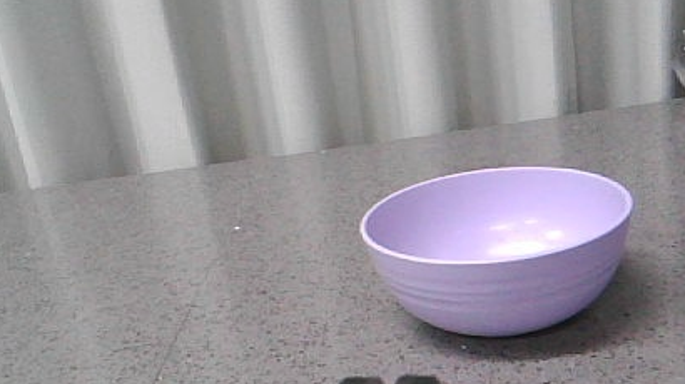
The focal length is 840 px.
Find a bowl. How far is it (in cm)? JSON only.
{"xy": [497, 274], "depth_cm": 34.5}
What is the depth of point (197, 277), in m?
0.547
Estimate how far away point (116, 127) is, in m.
0.855
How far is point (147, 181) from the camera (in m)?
0.804
